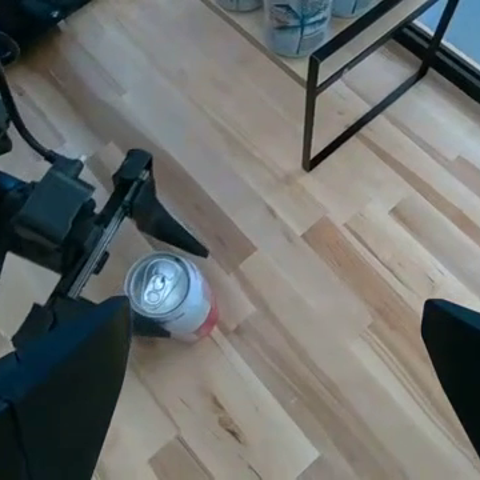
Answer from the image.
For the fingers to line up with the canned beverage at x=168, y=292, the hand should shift 3 in to the left.
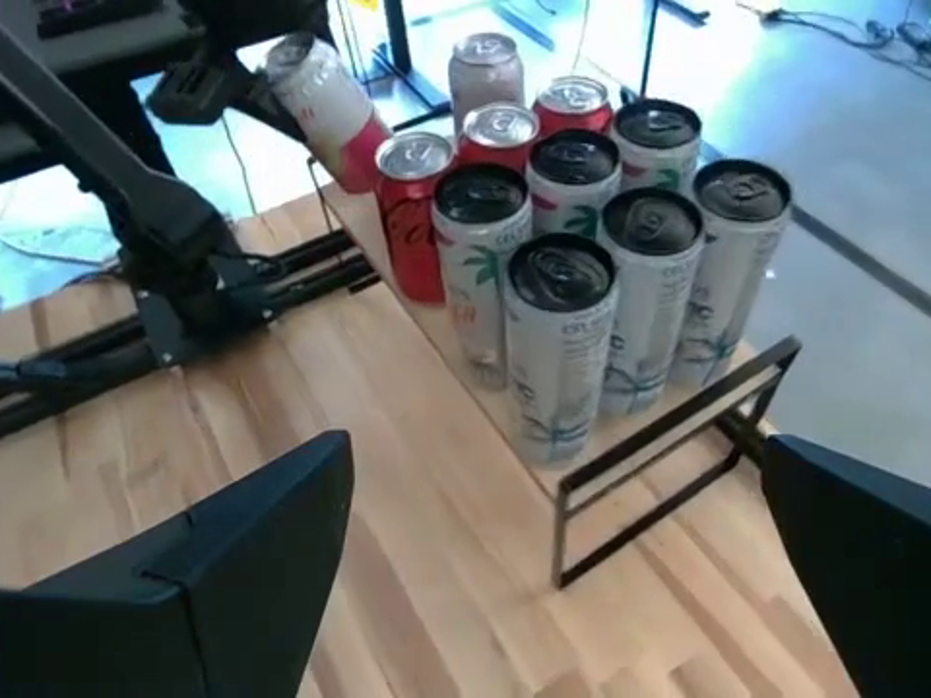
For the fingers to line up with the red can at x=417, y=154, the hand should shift 3 in to the left.
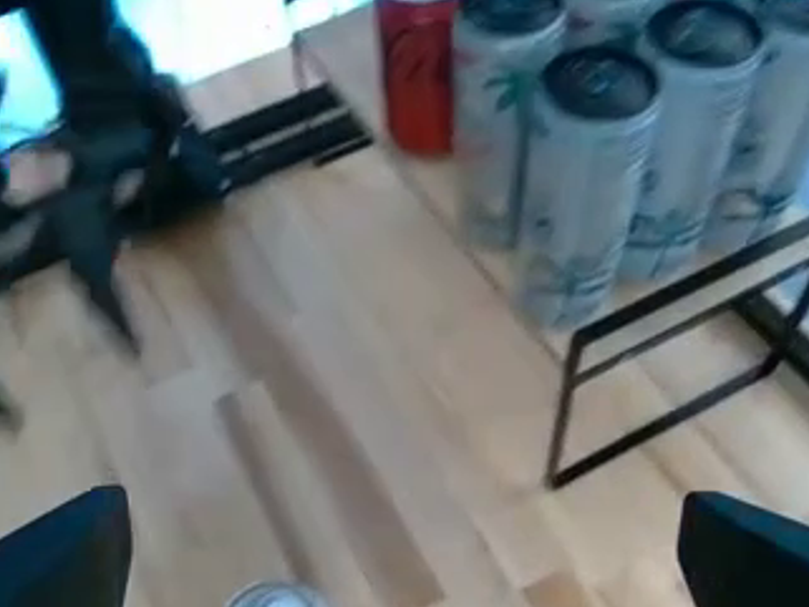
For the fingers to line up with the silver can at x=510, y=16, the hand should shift 3 in to the right.
